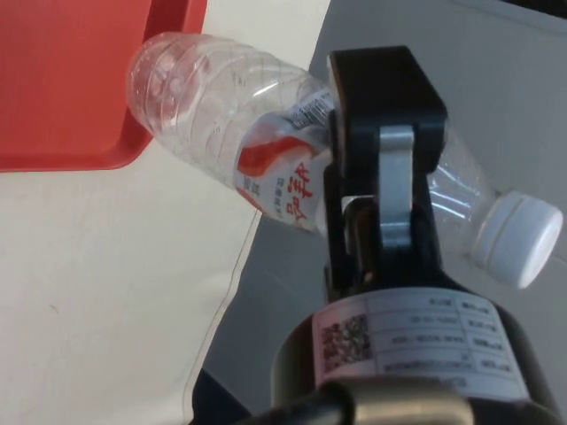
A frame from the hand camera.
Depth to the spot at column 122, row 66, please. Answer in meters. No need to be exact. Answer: About 0.46 meters.
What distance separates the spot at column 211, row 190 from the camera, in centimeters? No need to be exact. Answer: About 62 centimeters from the camera.
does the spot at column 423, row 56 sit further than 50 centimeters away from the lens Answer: Yep
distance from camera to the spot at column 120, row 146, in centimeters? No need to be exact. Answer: I'd estimate 49 centimeters.
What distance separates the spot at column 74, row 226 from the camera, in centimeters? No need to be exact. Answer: It's 50 centimeters away.
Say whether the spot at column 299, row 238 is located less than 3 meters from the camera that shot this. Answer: Yep
